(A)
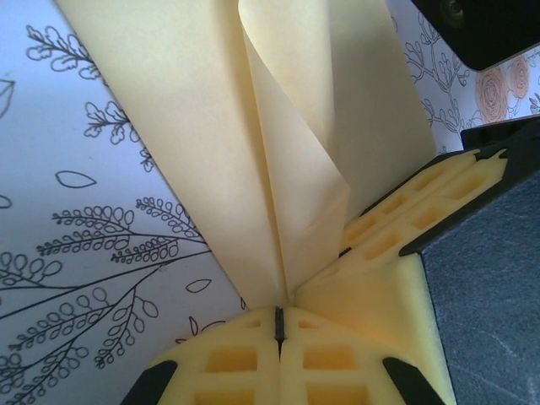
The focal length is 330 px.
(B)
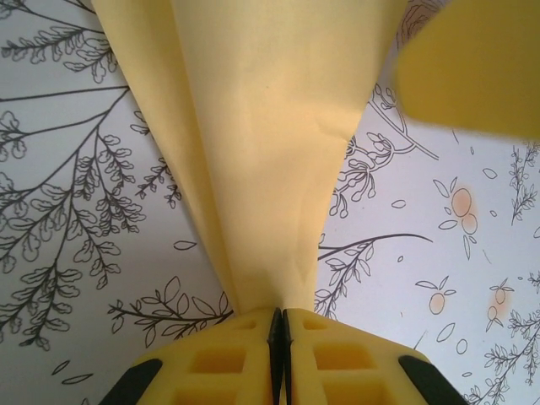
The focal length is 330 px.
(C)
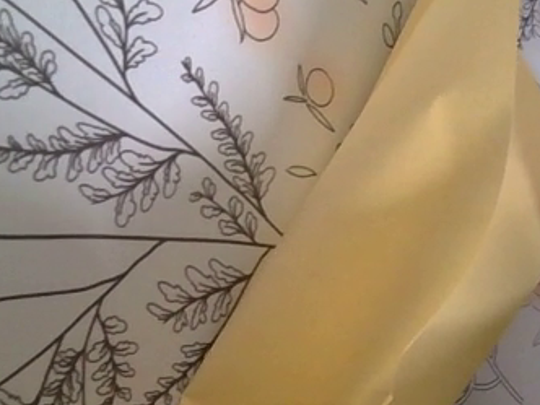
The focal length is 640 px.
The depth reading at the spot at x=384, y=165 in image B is 11.7cm.
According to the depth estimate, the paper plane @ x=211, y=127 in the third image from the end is 8.0cm from the camera.
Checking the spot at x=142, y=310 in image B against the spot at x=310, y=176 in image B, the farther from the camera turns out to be the spot at x=310, y=176 in image B.
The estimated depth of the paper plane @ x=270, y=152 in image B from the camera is 9.7cm.
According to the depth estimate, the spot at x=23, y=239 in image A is 6.2cm from the camera.
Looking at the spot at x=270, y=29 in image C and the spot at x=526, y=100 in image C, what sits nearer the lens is the spot at x=270, y=29 in image C.
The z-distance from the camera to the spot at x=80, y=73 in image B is 7.8cm.
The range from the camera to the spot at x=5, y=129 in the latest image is 8.3cm.
